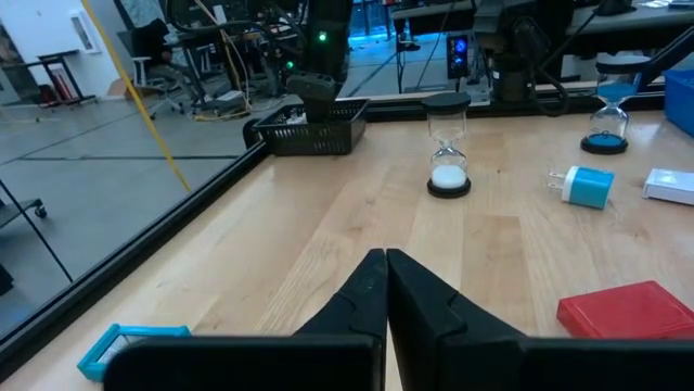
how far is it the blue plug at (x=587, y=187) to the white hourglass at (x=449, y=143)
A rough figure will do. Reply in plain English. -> As the crow flies, the blue plug at (x=587, y=187) to the white hourglass at (x=449, y=143) is 13 cm.
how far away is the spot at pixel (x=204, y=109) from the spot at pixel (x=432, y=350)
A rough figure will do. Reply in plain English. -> The estimated distance from the spot at pixel (x=204, y=109) to the spot at pixel (x=432, y=350) is 444 cm.
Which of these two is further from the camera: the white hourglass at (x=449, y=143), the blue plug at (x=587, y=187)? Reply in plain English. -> Depth comparison of the white hourglass at (x=449, y=143) and the blue plug at (x=587, y=187): the farther is the white hourglass.
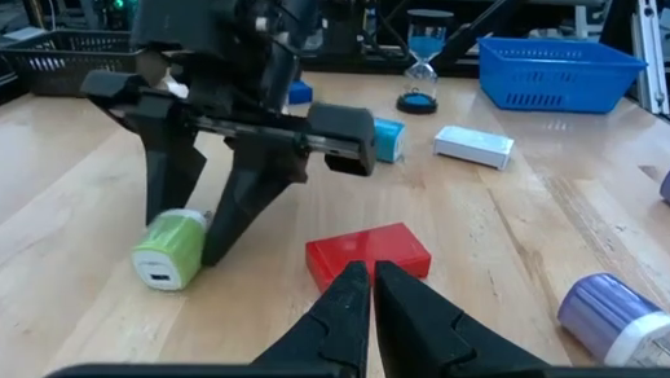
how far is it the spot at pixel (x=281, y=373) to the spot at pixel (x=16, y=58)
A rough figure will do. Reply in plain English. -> As the crow flies, the spot at pixel (x=281, y=373) to the spot at pixel (x=16, y=58) is 56 cm.
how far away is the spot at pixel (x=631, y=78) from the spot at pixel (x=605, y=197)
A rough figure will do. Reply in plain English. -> The estimated distance from the spot at pixel (x=631, y=78) to the spot at pixel (x=605, y=197) is 20 cm.
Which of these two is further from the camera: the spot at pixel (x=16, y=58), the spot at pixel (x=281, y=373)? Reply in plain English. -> Depth comparison of the spot at pixel (x=16, y=58) and the spot at pixel (x=281, y=373): the farther is the spot at pixel (x=16, y=58).
